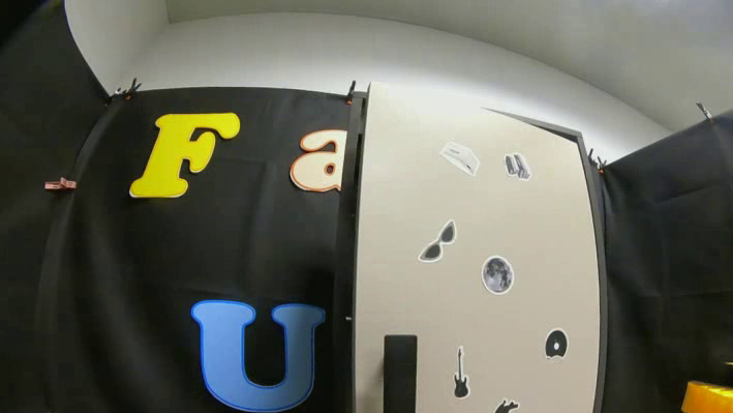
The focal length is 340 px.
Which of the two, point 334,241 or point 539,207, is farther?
point 334,241

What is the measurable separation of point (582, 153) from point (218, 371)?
2.987ft

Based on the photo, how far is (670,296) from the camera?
26.26 inches

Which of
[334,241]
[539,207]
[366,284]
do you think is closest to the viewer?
[366,284]

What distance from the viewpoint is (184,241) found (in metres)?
0.740

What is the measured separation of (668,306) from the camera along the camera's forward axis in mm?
662

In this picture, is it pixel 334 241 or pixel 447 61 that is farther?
pixel 447 61

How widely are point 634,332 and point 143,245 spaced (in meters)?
1.505

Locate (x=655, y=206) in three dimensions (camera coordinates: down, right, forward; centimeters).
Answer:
(-7.4, 94.9, 80.2)

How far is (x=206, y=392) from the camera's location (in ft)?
1.971

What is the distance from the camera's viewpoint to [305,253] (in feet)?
2.652

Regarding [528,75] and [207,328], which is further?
[528,75]

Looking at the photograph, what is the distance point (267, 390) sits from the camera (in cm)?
64.0

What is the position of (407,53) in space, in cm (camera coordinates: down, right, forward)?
(-90.2, 17.9, 152.4)

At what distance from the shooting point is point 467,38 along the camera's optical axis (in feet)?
5.707

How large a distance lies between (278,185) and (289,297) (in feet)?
1.092

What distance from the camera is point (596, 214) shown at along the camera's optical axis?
1.404 ft

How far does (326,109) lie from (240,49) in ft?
2.391

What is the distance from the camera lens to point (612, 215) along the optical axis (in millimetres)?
1017

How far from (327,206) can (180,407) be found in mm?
699

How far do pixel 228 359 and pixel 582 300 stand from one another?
2.426 ft

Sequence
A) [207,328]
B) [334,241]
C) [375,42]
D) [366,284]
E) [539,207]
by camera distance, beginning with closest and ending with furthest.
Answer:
[366,284] → [539,207] → [207,328] → [334,241] → [375,42]

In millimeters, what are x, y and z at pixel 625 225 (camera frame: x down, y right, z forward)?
(15, 929, 936)
